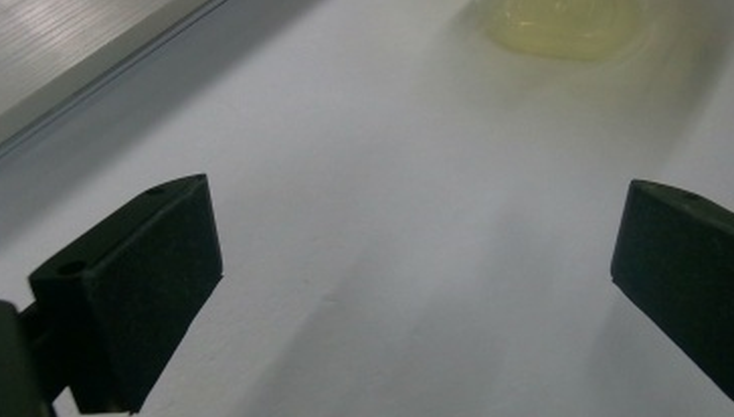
point (696, 67) observed depth ... 17.0cm
the bowl seen at (567, 9) vs point (605, 237) farther ... the bowl seen at (567, 9)
point (387, 114) camera range ... 17.3cm
farther target (point (510, 391), point (494, 142)) ... point (494, 142)
real distance point (557, 124) to the bowl seen at (567, 9) ... 7.1cm
viewer distance to point (415, 268) ... 13.8cm
